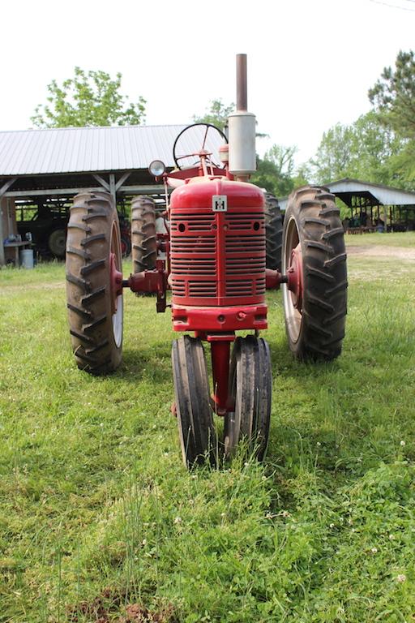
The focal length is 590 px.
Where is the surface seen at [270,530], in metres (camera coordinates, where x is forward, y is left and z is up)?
(2.68, -0.28, -0.99)

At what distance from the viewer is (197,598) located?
228 centimetres

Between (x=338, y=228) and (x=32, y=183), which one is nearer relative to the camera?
(x=338, y=228)

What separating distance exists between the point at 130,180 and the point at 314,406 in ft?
59.2

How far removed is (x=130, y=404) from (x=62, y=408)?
19.4 inches

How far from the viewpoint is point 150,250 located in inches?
329

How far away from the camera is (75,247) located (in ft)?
15.3

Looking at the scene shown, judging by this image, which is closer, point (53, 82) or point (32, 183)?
point (32, 183)

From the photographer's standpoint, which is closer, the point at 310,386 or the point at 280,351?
the point at 310,386

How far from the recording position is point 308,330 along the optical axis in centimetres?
475

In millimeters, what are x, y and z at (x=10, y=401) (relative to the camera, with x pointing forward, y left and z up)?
(4449, 1476, -679)

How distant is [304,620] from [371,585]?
0.35 metres

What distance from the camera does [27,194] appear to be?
58.9 ft

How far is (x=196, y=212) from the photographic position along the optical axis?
342 centimetres

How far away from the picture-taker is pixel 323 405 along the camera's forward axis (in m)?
4.13

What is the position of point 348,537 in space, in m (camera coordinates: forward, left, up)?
(2.69, -0.64, -1.03)

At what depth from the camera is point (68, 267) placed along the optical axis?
4.66 meters

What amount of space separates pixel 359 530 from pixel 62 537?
53.9 inches

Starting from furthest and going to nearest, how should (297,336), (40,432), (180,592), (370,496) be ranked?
(297,336), (40,432), (370,496), (180,592)

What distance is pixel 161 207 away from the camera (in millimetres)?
23547

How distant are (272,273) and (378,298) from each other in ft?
12.9

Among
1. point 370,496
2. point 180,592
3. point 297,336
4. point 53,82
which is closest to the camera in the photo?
point 180,592

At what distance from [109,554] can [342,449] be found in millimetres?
1589
